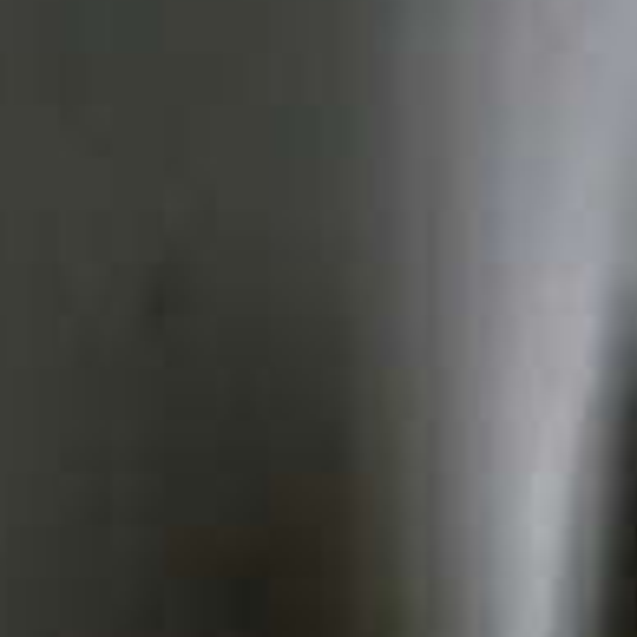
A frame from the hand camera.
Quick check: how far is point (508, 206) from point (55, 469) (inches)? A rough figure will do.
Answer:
3 in
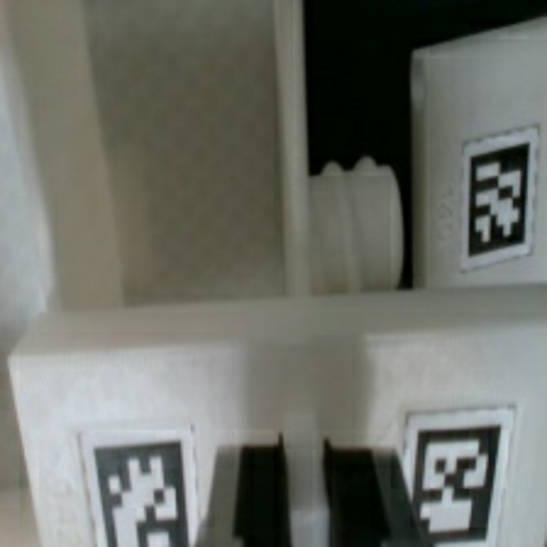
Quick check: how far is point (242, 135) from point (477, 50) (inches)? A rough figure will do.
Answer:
3 in
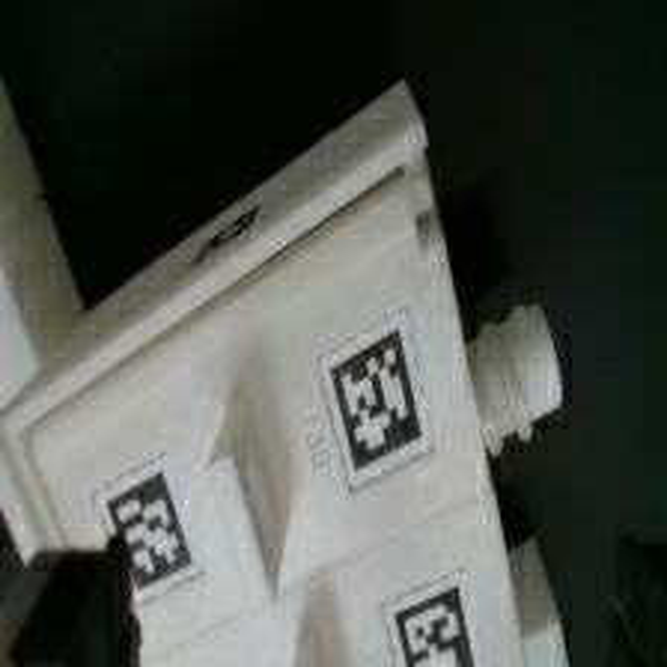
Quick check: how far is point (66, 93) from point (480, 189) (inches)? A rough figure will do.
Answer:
6 in
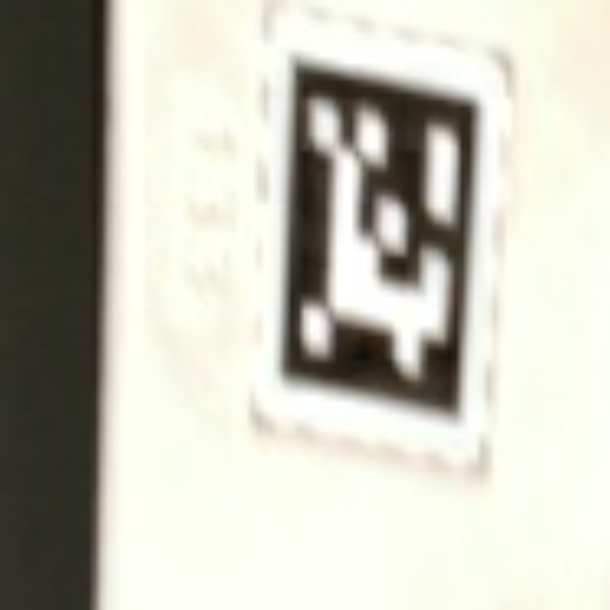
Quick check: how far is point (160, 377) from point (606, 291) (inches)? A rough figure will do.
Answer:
2 in
